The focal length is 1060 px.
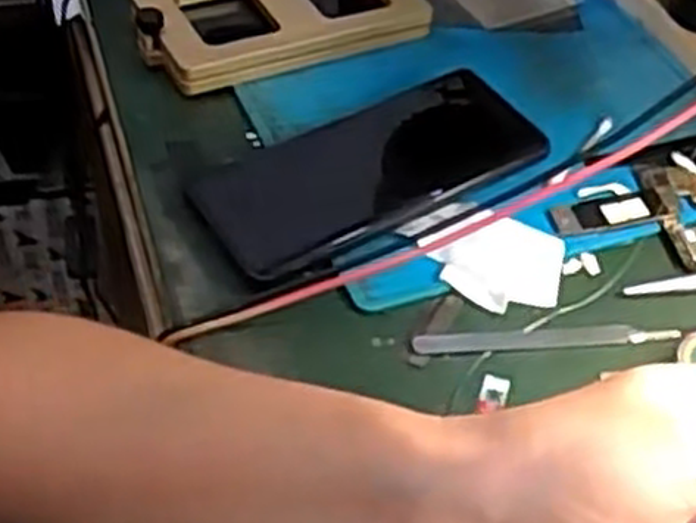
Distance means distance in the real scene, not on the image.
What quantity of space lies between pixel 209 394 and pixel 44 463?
0.06m

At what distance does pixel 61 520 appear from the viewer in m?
0.37

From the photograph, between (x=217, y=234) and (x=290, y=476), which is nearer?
(x=290, y=476)

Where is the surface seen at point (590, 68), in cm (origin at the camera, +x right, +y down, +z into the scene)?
(14.1, -11.2, 60.6)

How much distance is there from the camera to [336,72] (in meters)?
0.58

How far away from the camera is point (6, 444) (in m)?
0.36

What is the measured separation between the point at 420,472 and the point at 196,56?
1.036ft

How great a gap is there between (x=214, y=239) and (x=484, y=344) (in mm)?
133

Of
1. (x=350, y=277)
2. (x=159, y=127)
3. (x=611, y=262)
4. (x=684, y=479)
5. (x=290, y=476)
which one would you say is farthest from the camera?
(x=159, y=127)

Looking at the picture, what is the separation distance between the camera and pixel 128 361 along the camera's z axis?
37.3 centimetres

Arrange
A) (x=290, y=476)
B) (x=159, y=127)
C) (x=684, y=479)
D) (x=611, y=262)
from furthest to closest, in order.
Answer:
(x=159, y=127)
(x=611, y=262)
(x=290, y=476)
(x=684, y=479)

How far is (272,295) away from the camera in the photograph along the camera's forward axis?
1.470 feet

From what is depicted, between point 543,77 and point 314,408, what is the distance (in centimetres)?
33.8

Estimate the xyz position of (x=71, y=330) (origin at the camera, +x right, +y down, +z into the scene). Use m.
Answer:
(-0.099, 0.025, 0.390)

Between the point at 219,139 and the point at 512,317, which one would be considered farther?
the point at 219,139

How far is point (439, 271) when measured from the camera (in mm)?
476

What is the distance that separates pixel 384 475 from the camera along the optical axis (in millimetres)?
304

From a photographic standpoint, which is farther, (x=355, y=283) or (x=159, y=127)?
(x=159, y=127)

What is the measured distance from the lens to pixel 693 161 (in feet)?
1.75

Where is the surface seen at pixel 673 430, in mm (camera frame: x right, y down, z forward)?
(92, 48, 296)

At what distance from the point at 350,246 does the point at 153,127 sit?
138 mm

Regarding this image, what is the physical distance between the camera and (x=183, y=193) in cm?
50.8

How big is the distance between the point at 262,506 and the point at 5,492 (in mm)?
100
